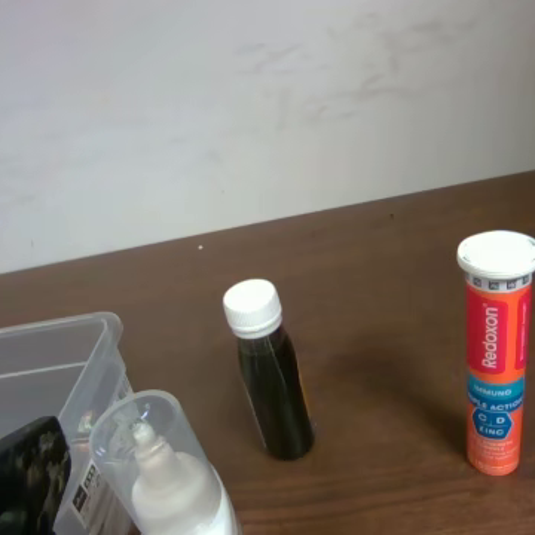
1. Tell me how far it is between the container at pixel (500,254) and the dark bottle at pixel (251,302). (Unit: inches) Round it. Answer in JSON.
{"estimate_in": 5}
